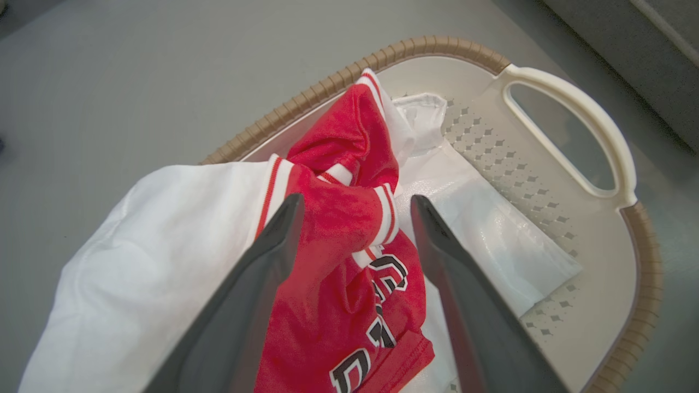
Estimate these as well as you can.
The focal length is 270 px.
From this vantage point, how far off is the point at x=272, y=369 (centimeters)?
Approximately 14.4cm.
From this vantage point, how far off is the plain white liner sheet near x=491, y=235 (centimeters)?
Approximately 22.9cm.
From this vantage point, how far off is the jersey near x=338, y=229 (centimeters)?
Approximately 14.0cm.
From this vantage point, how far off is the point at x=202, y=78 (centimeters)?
Approximately 31.4cm.
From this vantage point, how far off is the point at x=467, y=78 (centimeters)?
Approximately 19.1cm.
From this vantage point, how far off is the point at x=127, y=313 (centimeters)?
Approximately 12.3cm.
